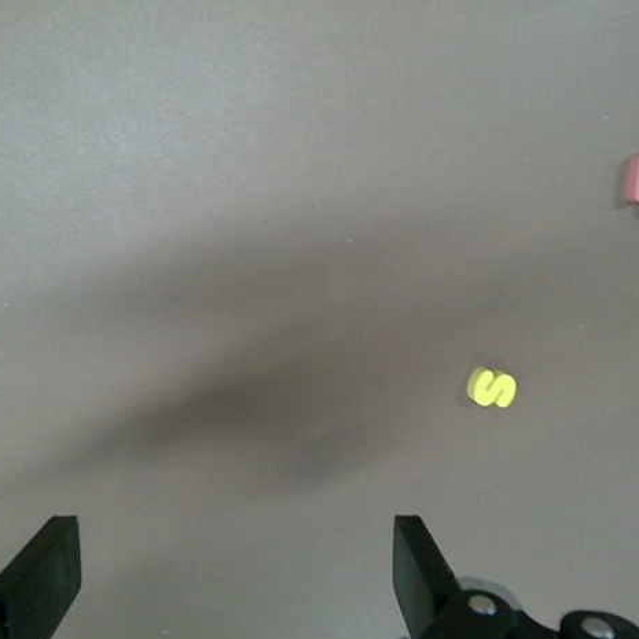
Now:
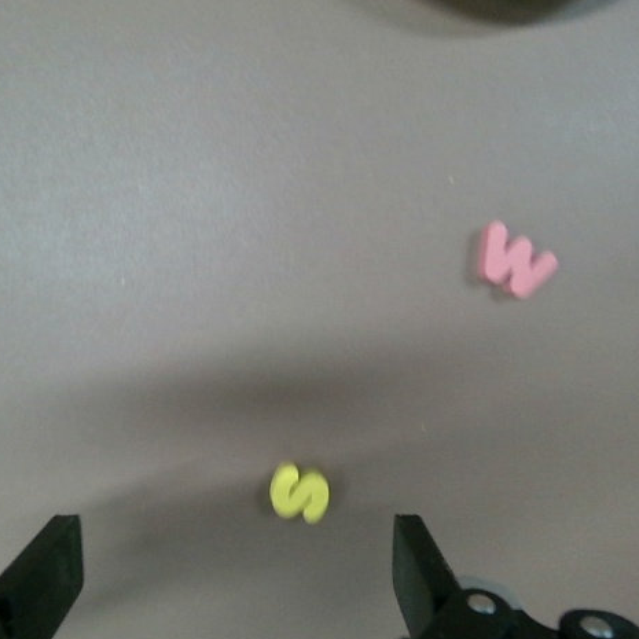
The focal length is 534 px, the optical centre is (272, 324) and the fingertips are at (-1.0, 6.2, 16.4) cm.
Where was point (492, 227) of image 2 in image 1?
out of view
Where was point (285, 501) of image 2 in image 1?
[484, 393]
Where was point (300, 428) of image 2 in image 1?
[489, 338]
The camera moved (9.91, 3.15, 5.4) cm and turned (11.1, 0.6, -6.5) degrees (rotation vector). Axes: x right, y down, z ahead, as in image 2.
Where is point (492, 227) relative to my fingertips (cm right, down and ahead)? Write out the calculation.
Match in image 1: out of view, so can't triangulate
Depth by eye ≈ 23.2 cm
Right of the camera = (x − centre x) × depth / focal length = (492 − 272) × 23.2 / 534 = 9.6 cm
Down from the camera = (y − centre y) × depth / focal length = (227 − 324) × 23.2 / 534 = -4.2 cm
Offset = (right, down, depth) − fingertips = (9.6, -4.2, 23.2) − (-1.0, 6.2, 16.4) = (10.6, -10.4, 6.8) cm
If I closed now, would that point be between the fingertips? no
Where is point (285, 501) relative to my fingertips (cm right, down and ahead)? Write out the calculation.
Match in image 1: (484, 393)
Lens distortion: small
With the camera's turn undone = (484, 393) rotated by (-11.1, -0.6, 6.5) degrees = (472, 526)
Parallax in x = 472 − 285 = 187 px
Pixels from centre = 472 − 272 = 200 px
Depth = (focal length × move right − pixels from centre × move ahead) / parallax = (534 × 9.91 − 200 × 5.4) / 187 = (5291.94 − 1080) / 187 = 4211.94 / 187 = 22.5 cm
Right of the camera = (x − centre x) × depth / focal length = (285 − 272) × 22.5 / 534 = 0.5 cm
Down from the camera = (y − centre y) × depth / focal length = (501 − 324) × 22.5 / 534 = 7.5 cm
Offset = (right, down, depth) − fingertips = (0.5, 7.5, 22.5) − (-1.0, 6.2, 16.4) = (1.5, 1.3, 6.1) cm
If I closed now, would that point be between the fingertips? no
